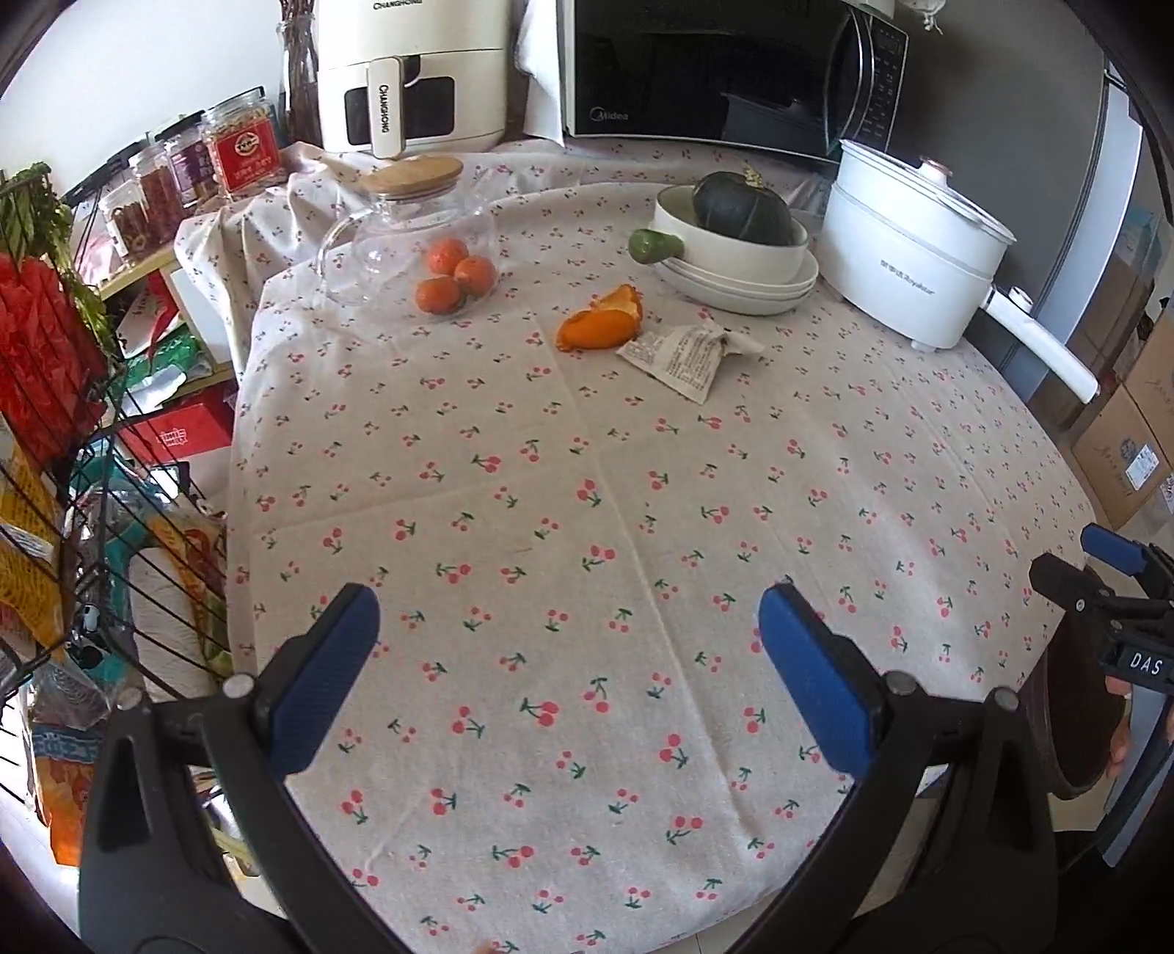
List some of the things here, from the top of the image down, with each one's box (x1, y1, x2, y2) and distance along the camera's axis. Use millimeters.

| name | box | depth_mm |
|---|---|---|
| glass pitcher | [316, 156, 498, 321] | 326 |
| dark green pumpkin | [693, 166, 792, 246] | 328 |
| white bowl | [652, 185, 809, 285] | 329 |
| orange tomato | [426, 238, 469, 276] | 349 |
| white bowl | [663, 250, 819, 298] | 353 |
| orange tomato | [453, 255, 497, 298] | 371 |
| white bowl | [654, 262, 814, 316] | 351 |
| orange tomato | [415, 276, 465, 315] | 350 |
| orange pumpkin piece | [556, 284, 643, 351] | 332 |
| crumpled paper packet | [617, 322, 765, 404] | 313 |

